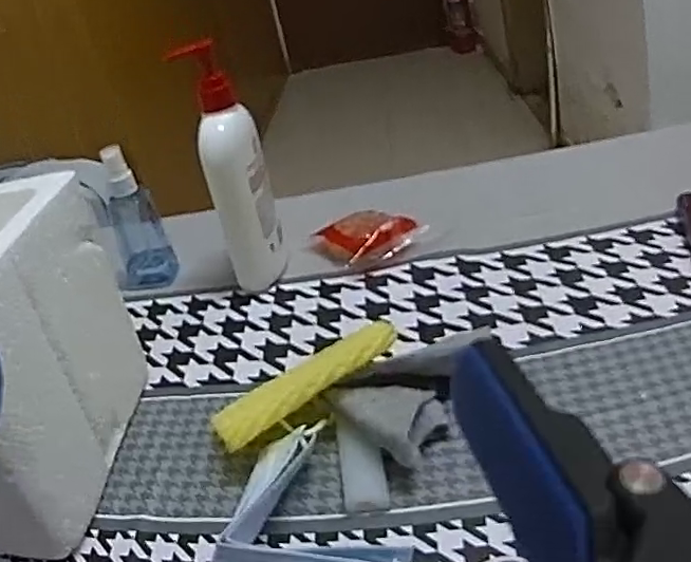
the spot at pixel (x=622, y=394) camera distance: 35.0cm
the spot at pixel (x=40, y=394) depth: 29.7cm
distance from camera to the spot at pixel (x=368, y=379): 36.7cm
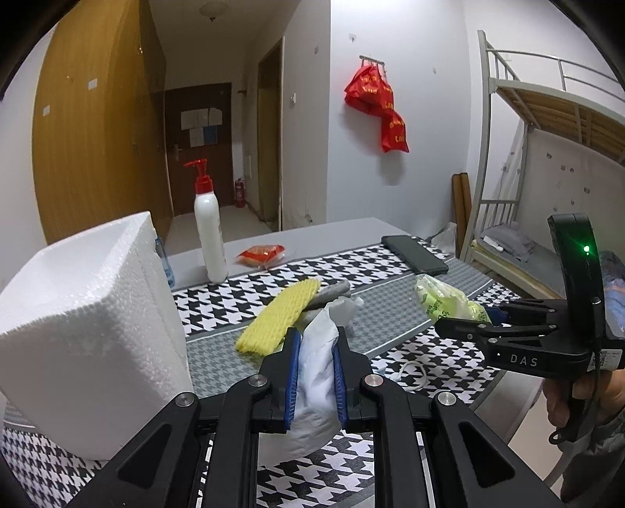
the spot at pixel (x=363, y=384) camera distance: 7.2cm
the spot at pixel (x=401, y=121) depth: 126.2cm
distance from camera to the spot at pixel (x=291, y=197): 191.7cm
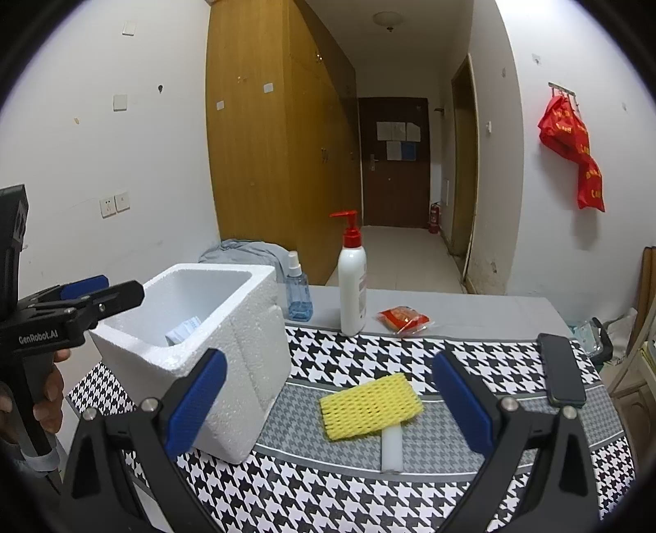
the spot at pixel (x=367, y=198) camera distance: 370.8cm
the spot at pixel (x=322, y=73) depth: 160.5cm
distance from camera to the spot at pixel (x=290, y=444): 23.8cm
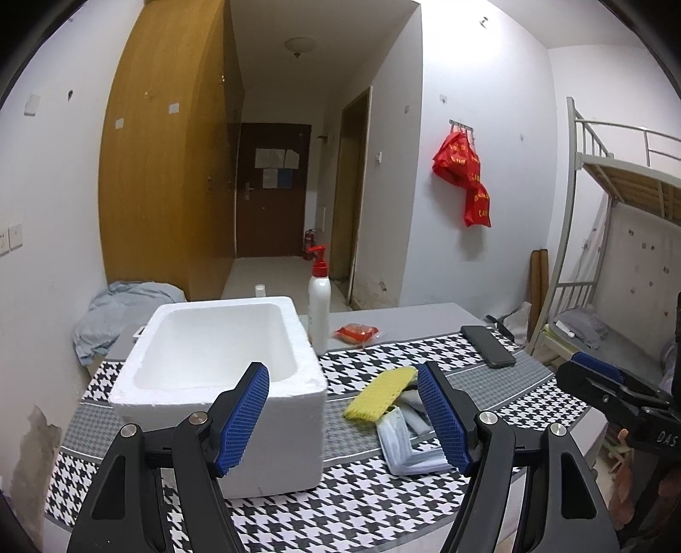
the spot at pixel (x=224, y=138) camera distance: 204.4cm
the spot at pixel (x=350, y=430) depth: 32.3cm
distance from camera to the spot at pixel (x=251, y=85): 258.2cm
